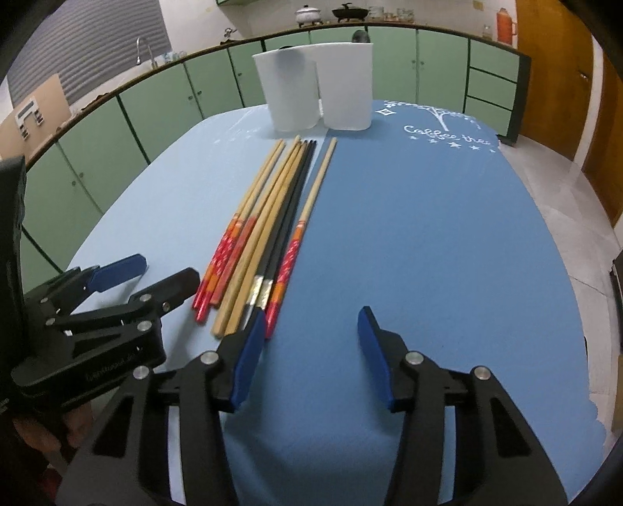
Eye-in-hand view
(1) Would the point at (291, 158) be farther from the viewpoint than the point at (164, 88)?
Solution: nope
(2) what is distance of the point at (115, 195) to the camera
Solution: Looks like 1.027 m.
(3) Tell me how far it is between the point at (164, 88) and the point at (344, 449).
Solution: It's about 1.730 m.
(4) What's the camera depth reading for the point at (344, 449)?
Solution: The camera is 0.086 m from the point at (344, 449).
(5) Depth of the point at (384, 308) from the viewer?
Solution: It's roughly 0.132 m from the lens.
(6) What is the distance between the camera and the point at (424, 172)?
Solution: About 0.210 m from the camera.
(7) Give me the depth of the point at (157, 130).
Solution: 1.114 m or so.
